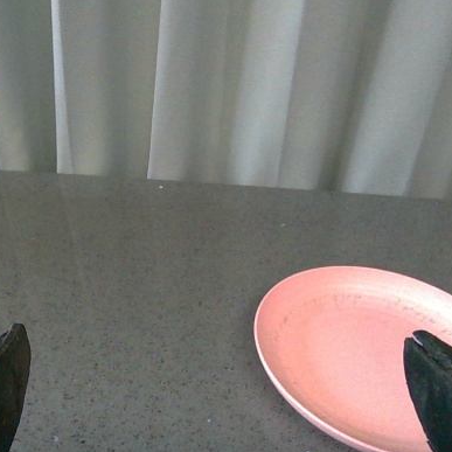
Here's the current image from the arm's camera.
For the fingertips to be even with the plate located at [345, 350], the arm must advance 9.5 in.
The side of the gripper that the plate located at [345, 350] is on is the right.
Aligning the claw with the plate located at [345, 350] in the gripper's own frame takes 6.0 in to the right and 8.9 in down.
